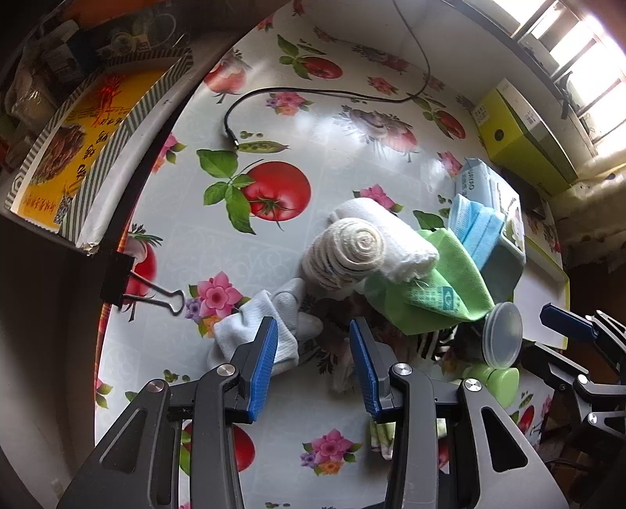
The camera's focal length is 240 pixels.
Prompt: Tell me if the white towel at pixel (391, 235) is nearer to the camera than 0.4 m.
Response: Yep.

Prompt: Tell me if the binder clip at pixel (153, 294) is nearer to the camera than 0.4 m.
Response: Yep.

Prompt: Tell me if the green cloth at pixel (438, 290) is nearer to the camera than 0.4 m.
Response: Yep.

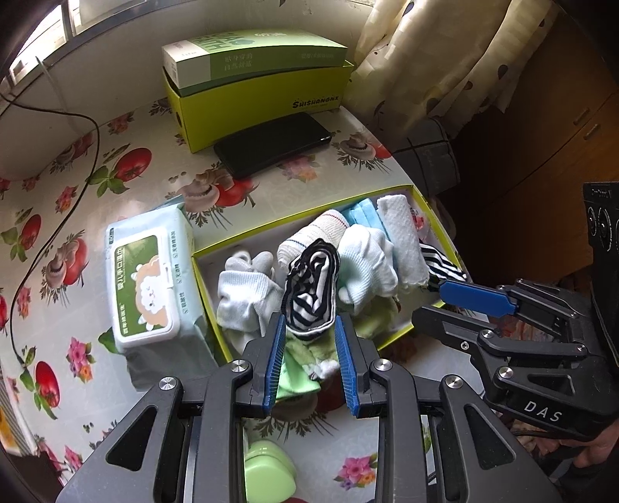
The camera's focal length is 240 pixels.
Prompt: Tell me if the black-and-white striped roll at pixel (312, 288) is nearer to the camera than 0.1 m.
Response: Nope.

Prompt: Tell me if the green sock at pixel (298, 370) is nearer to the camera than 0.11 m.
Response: Nope.

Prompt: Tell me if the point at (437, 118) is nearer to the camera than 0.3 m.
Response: Nope.

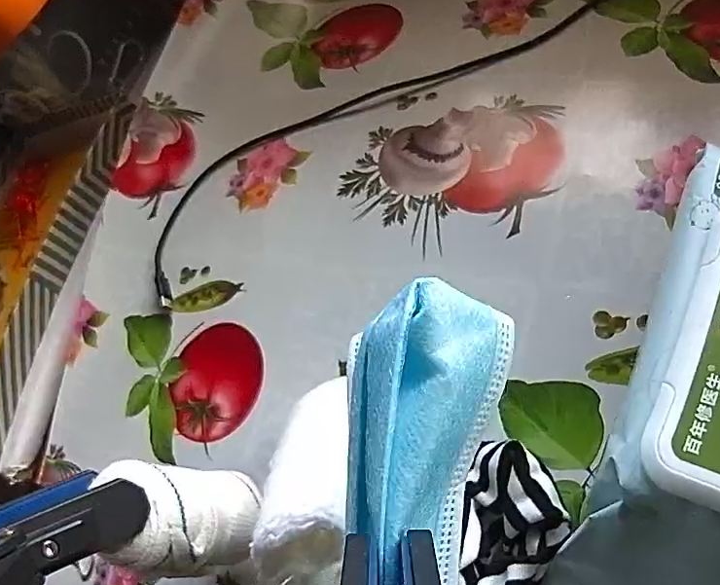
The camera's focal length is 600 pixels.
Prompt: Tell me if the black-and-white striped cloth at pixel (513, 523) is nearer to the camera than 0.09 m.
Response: Nope.

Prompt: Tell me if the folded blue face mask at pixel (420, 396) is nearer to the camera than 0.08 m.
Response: Nope.

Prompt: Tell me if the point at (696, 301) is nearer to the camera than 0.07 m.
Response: Nope.

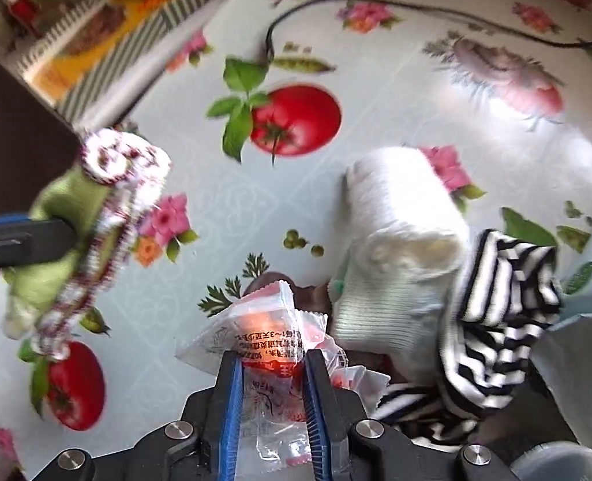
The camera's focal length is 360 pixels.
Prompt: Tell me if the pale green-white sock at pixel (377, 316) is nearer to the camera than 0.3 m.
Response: Yep.

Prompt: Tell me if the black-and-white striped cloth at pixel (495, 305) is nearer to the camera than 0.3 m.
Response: Yep.

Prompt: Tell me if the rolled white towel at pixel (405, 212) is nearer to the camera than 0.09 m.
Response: Nope.

